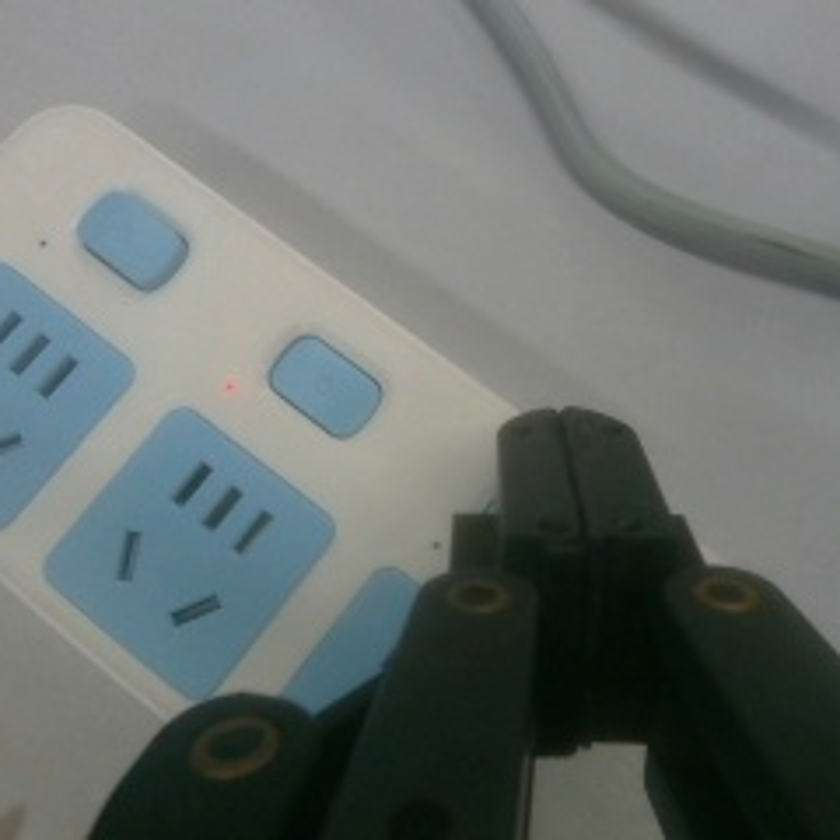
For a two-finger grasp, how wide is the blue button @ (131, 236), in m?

0.012 metres.

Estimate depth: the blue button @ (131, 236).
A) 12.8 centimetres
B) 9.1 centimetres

A) 12.8 centimetres

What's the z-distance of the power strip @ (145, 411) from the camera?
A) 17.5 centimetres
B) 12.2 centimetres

B) 12.2 centimetres

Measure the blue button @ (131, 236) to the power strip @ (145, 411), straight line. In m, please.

0.031 metres.

